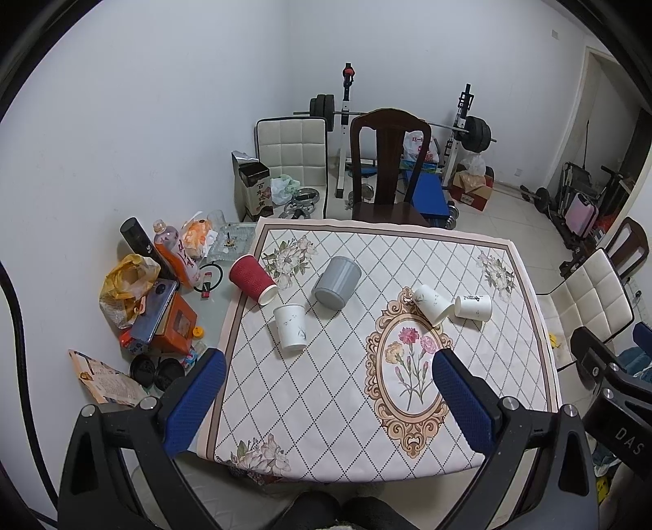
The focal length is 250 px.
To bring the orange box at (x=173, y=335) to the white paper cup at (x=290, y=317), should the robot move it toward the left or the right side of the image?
right
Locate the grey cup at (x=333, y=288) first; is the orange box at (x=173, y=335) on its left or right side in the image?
left
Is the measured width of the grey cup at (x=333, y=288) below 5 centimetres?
no
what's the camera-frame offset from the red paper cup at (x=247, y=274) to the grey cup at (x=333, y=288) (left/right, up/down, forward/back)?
right by 20.0 centimetres, down by 2.8 centimetres, back by 2.1 centimetres
